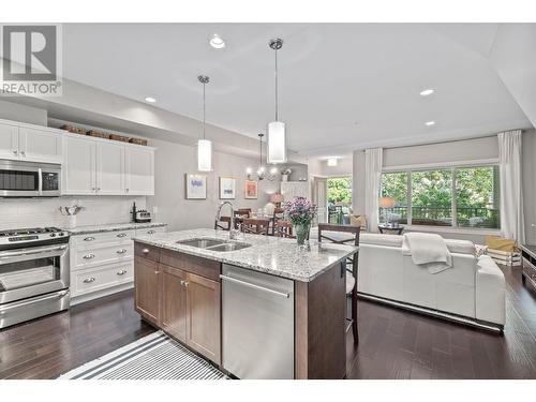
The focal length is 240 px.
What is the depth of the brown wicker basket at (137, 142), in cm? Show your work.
Endpoints: (128, 140), (147, 143)
Actual size ≈ 32.9 cm
Apparent size = sqrt((147 - 128)^2 + (143 - 140)^2) = 19 px
Depth = focal length * actual size / apparent size = 240 * 32.9 / 19 = 415.6 cm
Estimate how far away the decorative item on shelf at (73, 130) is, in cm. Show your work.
Endpoints: (60, 126), (87, 132)
Actual size ≈ 38.4 cm
Apparent size = sqrt((87 - 60)^2 + (132 - 126)^2) = 28 px
Depth = focal length * actual size / apparent size = 240 * 38.4 / 28 = 329.1 cm
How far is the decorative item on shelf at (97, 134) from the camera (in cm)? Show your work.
Endpoints: (86, 132), (109, 136)
Actual size ≈ 34.9 cm
Apparent size = sqrt((109 - 86)^2 + (136 - 132)^2) = 23 px
Depth = focal length * actual size / apparent size = 240 * 34.9 / 23 = 364.2 cm
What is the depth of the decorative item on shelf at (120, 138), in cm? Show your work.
Endpoints: (109, 136), (129, 139)
Actual size ≈ 32.5 cm
Apparent size = sqrt((129 - 109)^2 + (139 - 136)^2) = 20 px
Depth = focal length * actual size / apparent size = 240 * 32.5 / 20 = 390.0 cm
